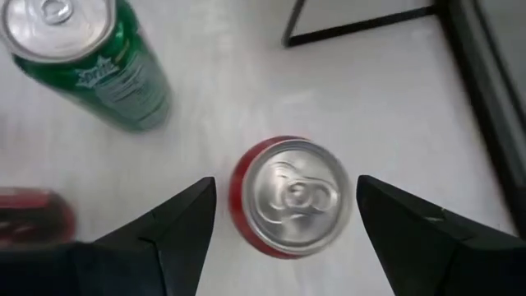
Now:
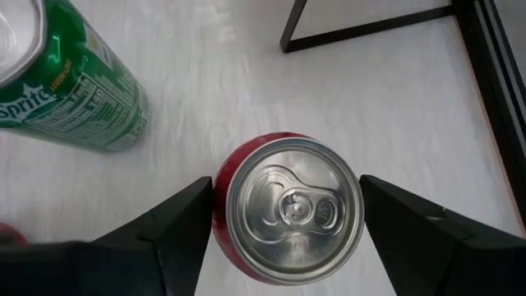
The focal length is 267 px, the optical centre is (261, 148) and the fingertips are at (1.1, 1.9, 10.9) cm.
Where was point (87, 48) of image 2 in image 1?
[138, 34]
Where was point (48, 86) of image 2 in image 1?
[114, 59]
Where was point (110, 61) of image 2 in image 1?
[149, 47]
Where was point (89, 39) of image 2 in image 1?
[139, 28]
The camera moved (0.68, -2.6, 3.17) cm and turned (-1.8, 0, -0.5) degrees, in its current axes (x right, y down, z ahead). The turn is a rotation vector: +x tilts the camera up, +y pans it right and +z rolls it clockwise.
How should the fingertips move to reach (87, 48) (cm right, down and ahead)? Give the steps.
In image 1: (138, 34)
Lens distortion: small
Without the rotation = (138, 34) rotated by (1.8, 0, 0.5) degrees = (137, 23)
Shift in x = 137 − 87 = 50 px
Pixels from centre = 137 − 261 = -124 px
Depth = (focal length × move right − pixels from centre × move ahead) / shift = (267 × 0.68 − (-124) × 3.17) / 50 = (181.56 − (-393.08)) / 50 = 574.64 / 50 = 11.5 cm
Right of the camera = (x − centre x) × depth / focal length = (87 − 261) × 11.5 / 267 = -7.5 cm
Down from the camera = (y − centre y) × depth / focal length = (48 − 148) × 11.5 / 267 = -4.3 cm
Offset = (right, down, depth) − fingertips = (-7.5, -4.3, 11.5) − (1.1, 1.9, 10.9) = (-8.6, -6.2, 0.6) cm
Between the fingers? no
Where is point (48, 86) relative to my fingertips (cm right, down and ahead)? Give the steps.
In image 1: (114, 59)
Lens distortion: small
Without the rotation = (114, 59) rotated by (1.8, 0, 0.5) degrees = (113, 48)
Shift in x = 113 − 48 = 65 px
Pixels from centre = 113 − 261 = -148 px
Depth = (focal length × move right − pixels from centre × move ahead) / shift = (267 × 0.68 − (-148) × 3.17) / 65 = (181.56 − (-469.16)) / 65 = 650.72 / 65 = 10.0 cm
Right of the camera = (x − centre x) × depth / focal length = (48 − 261) × 10.0 / 267 = -8.0 cm
Down from the camera = (y − centre y) × depth / focal length = (86 − 148) × 10.0 / 267 = -2.3 cm
Offset = (right, down, depth) − fingertips = (-8.0, -2.3, 10.0) − (1.1, 1.9, 10.9) = (-9.1, -4.2, -0.9) cm
Between the fingers? no
